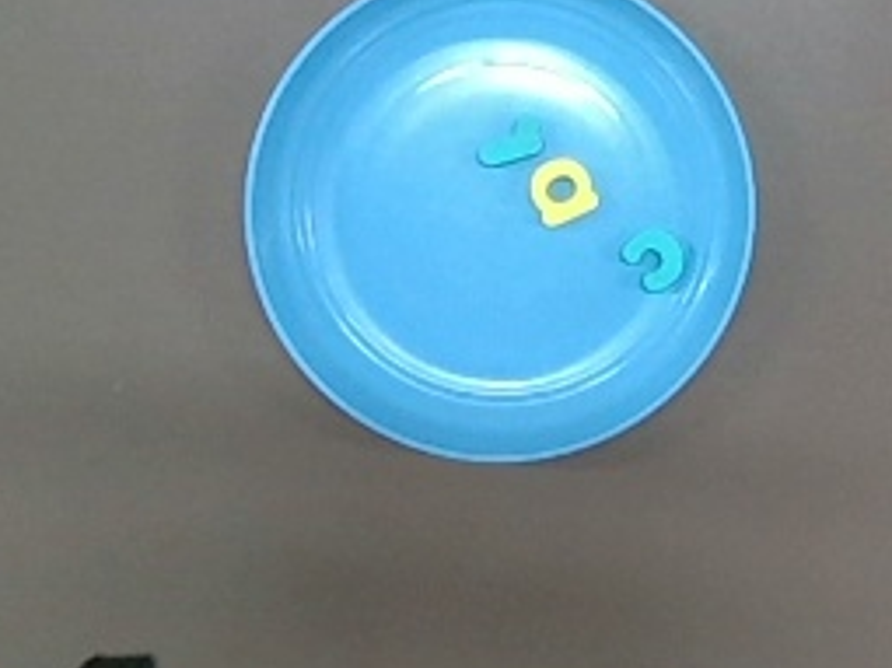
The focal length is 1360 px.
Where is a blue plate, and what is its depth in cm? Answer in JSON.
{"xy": [505, 187], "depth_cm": 54.9}
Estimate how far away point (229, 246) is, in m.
0.545
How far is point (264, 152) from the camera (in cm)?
52.3
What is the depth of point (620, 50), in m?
0.549
